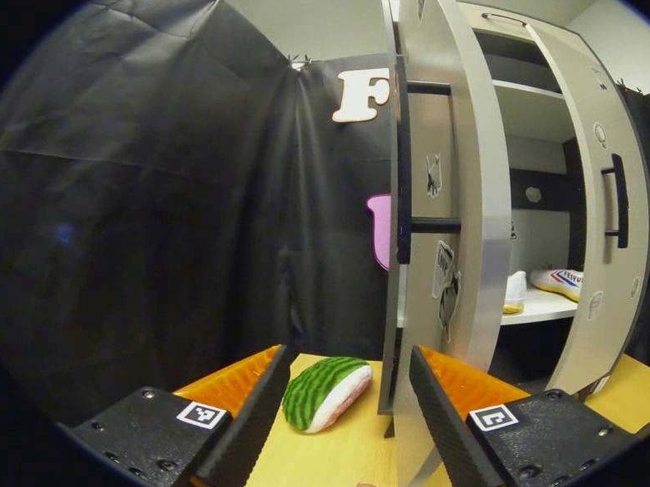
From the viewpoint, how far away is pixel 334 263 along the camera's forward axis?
0.998 meters

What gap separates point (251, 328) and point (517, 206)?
92.8cm

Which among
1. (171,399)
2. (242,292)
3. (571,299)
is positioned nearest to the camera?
(171,399)

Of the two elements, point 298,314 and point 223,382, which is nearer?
point 223,382

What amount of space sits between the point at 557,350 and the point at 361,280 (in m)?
0.723

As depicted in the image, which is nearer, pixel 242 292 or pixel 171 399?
pixel 171 399

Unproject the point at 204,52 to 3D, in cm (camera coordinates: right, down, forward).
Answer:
(-39.5, -64.4, 53.7)

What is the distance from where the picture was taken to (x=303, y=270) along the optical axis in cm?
103.3

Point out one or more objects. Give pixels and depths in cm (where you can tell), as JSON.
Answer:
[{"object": "table", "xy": [320, 463]}, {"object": "white shoe cabinet", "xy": [536, 110], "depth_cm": 36.8}, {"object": "watermelon-patterned plush", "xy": [326, 392], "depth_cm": 43.1}]

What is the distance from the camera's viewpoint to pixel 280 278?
1015 millimetres

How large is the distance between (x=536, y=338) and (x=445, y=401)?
67.2cm

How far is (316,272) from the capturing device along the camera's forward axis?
1.020m

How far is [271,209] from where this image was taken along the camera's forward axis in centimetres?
96.4

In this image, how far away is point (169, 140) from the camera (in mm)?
548

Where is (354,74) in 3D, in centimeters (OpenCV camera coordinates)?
(10.7, -82.8, 92.1)

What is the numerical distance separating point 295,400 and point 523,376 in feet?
1.504

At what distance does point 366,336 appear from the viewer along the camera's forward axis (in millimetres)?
991

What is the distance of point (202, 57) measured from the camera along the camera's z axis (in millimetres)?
540
